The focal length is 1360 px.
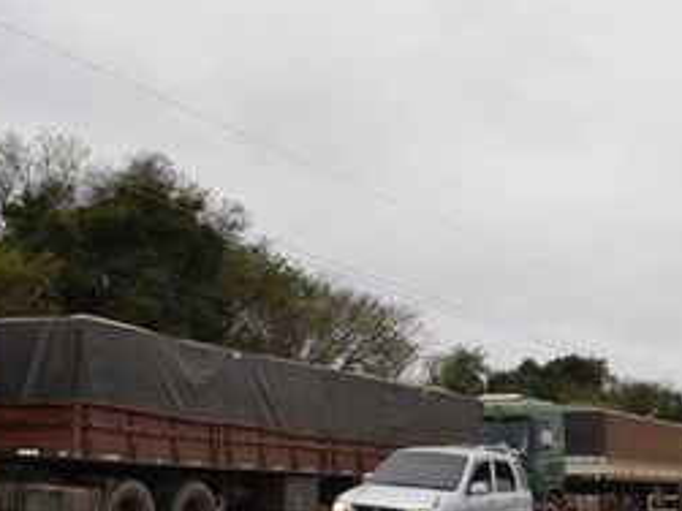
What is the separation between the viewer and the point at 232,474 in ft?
71.2

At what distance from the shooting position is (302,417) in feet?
76.4

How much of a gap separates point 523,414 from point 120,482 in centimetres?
1734

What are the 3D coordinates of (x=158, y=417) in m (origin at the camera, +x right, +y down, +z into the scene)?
(-2.59, 2.31, 19.30)

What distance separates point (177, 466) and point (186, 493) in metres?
0.41

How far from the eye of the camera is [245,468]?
2133cm

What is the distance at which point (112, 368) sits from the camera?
1844 cm

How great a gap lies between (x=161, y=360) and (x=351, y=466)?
20.5 feet

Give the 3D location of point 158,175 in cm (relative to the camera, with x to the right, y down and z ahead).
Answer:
(-746, -326, 5610)

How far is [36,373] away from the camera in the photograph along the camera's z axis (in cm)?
1808

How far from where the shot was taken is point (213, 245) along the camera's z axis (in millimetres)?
52033

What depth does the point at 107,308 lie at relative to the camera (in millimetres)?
49359

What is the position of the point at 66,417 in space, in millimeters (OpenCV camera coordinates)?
(-3583, 2113, 17688)

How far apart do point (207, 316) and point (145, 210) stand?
4.54 m

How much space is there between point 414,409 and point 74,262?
24810 mm

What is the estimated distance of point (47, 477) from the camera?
1789cm

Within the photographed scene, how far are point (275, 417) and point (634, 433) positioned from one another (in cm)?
2097

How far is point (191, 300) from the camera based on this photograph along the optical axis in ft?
165
